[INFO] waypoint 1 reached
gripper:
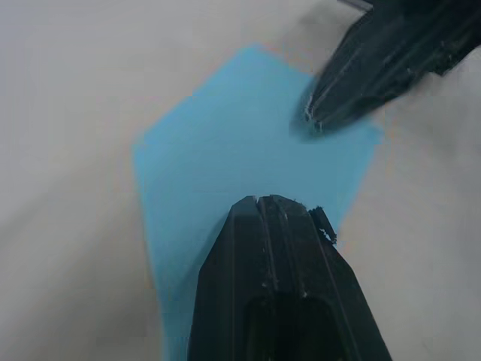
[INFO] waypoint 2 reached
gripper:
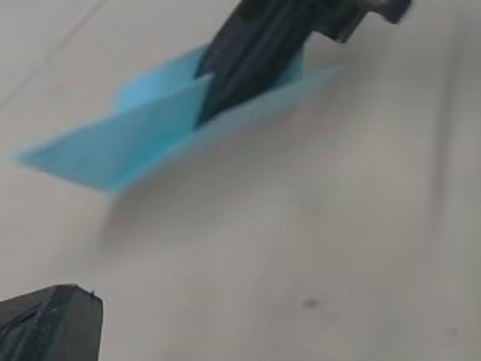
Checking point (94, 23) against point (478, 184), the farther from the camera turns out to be point (94, 23).
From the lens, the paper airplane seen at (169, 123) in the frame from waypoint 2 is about 286 millimetres away.
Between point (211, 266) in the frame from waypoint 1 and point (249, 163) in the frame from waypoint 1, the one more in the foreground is point (211, 266) in the frame from waypoint 1.
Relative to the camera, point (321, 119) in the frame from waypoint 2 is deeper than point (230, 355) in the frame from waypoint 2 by 94 millimetres.
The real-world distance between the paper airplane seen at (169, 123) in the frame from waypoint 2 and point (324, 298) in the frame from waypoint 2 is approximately 103 millimetres.
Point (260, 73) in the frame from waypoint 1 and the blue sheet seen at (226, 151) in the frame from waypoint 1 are 47 millimetres apart.
